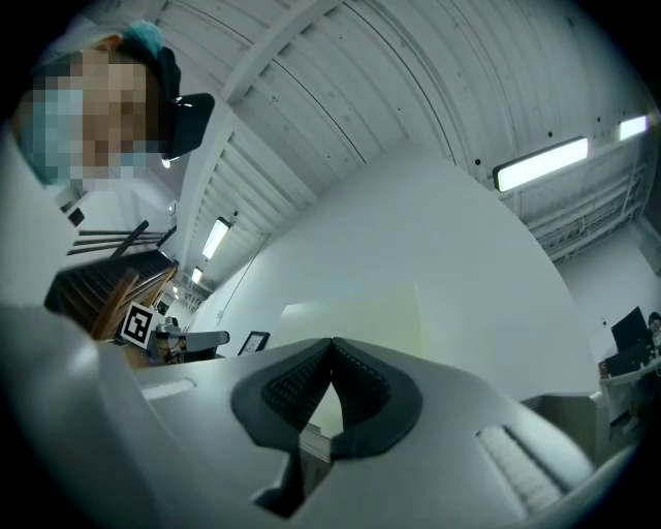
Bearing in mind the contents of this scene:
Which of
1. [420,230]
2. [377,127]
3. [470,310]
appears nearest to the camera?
[470,310]

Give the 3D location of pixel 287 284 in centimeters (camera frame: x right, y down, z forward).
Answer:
(-22.1, 10.8, 73.8)

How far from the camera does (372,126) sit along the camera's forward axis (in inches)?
40.63

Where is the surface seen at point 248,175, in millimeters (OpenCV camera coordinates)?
(-991, -1026, 1557)

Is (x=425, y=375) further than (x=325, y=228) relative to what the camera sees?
No

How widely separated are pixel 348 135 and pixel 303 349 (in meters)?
1.56

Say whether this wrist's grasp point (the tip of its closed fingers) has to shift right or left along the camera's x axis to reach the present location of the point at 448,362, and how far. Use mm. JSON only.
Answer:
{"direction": "right", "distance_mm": 188}

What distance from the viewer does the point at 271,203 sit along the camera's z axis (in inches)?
70.93

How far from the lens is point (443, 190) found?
0.42m

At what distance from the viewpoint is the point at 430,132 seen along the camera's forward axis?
94.3 centimetres

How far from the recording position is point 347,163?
1317 mm

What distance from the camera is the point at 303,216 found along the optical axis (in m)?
1.46

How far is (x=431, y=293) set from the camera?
0.906 feet

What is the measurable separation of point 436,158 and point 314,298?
815 millimetres

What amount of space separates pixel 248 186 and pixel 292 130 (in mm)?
888

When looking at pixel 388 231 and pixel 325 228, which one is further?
pixel 325 228

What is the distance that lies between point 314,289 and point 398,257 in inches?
12.33

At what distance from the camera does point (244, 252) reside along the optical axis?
2.62m

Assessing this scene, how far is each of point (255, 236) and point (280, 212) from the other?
2.306 feet

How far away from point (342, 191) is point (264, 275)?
86.0cm

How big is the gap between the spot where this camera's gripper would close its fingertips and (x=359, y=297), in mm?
304

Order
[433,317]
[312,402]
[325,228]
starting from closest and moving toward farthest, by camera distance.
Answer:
[312,402], [433,317], [325,228]

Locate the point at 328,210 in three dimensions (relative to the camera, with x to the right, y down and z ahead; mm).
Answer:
(-27, -364, 1052)

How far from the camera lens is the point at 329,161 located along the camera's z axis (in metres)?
1.33

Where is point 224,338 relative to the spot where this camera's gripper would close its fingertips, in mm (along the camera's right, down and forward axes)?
(-172, 73, 106)

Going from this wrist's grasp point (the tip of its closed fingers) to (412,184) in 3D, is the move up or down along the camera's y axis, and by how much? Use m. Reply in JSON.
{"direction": "up", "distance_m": 0.376}

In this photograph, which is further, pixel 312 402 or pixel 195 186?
pixel 195 186
